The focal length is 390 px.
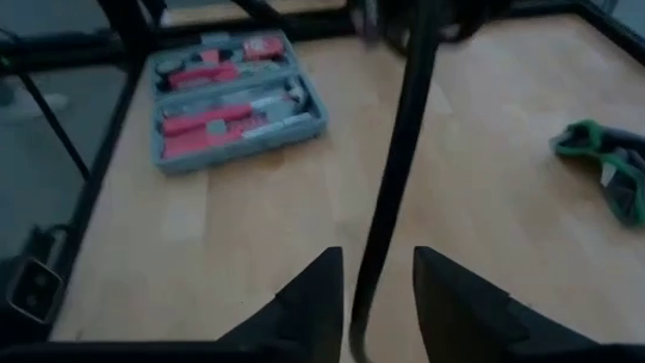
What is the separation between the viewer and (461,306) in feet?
0.226

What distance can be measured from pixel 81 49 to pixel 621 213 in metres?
0.778

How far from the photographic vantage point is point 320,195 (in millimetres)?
412

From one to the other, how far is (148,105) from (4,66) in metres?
0.287

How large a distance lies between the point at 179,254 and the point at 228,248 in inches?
1.84

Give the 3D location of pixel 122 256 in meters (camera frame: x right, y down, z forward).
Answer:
(-0.192, 0.072, 0.377)

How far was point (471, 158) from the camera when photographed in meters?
0.434

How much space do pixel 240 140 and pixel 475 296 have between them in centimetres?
40.3

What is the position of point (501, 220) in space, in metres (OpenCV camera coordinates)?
(0.176, 0.038, 0.371)

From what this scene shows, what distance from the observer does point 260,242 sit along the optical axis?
37.5 cm

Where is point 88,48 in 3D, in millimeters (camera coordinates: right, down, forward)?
(-378, -215, 650)

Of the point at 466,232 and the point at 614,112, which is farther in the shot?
the point at 614,112

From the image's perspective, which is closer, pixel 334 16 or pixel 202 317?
pixel 202 317

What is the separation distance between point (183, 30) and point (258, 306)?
523 millimetres

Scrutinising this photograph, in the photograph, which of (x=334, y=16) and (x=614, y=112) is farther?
(x=334, y=16)

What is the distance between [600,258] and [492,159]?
147 millimetres

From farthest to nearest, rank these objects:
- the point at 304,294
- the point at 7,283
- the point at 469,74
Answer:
the point at 469,74, the point at 7,283, the point at 304,294

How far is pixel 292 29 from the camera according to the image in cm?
64.3

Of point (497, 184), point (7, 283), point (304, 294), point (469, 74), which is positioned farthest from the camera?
point (469, 74)

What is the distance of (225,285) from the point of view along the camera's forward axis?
0.345 meters

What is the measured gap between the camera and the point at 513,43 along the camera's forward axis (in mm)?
609

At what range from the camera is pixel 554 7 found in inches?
26.14

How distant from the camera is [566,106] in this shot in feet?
1.602
